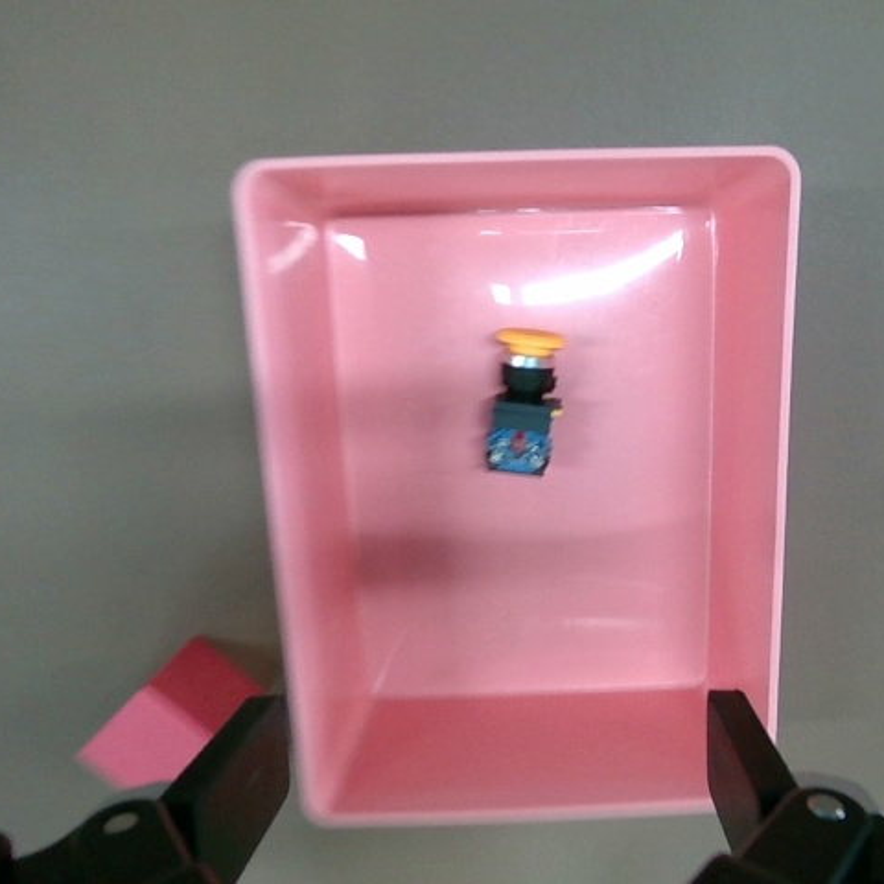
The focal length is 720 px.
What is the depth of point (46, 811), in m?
0.468
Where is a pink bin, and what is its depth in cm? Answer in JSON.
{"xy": [509, 643], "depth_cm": 44.8}
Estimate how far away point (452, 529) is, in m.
0.432
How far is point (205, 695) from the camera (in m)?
0.414
